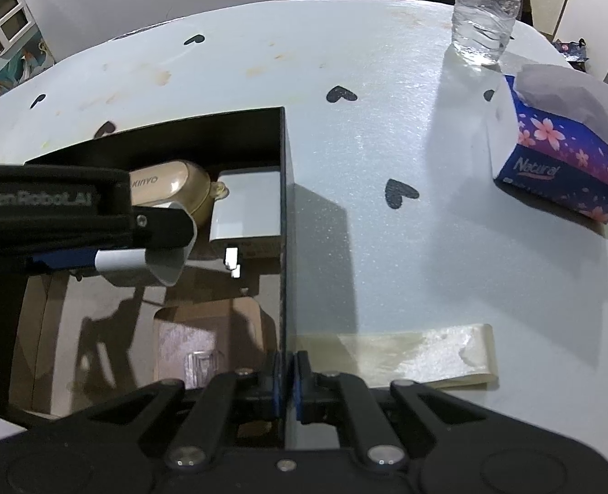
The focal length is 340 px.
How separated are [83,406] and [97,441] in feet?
0.55

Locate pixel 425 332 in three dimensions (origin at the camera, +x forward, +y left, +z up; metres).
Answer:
(0.175, -0.068, -0.046)

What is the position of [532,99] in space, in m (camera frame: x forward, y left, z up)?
(0.183, -0.161, 0.108)

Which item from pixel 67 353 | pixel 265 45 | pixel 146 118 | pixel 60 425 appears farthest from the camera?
pixel 265 45

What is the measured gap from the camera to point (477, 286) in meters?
0.19

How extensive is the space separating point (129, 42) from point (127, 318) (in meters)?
0.42

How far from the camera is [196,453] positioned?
50mm

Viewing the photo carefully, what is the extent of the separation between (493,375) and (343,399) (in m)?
0.12

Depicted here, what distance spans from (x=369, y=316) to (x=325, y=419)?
106 millimetres

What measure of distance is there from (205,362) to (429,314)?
12.8cm

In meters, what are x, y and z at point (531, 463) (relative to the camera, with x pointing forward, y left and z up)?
(0.041, -0.042, -0.038)

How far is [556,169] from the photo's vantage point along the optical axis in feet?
0.60

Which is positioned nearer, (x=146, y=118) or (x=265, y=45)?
(x=146, y=118)

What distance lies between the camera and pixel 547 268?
0.19 meters

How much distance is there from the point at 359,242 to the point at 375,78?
17.7cm

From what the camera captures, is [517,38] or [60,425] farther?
[517,38]

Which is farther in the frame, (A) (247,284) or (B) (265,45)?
(B) (265,45)

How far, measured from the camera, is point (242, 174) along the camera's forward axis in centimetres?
20.0

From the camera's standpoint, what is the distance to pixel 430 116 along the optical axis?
0.852ft

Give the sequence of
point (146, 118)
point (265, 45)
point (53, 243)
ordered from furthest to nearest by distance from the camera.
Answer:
point (265, 45) > point (146, 118) > point (53, 243)

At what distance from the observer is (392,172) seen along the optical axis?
0.763 feet

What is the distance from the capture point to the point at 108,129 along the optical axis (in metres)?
0.28

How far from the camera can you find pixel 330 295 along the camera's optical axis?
0.19 meters
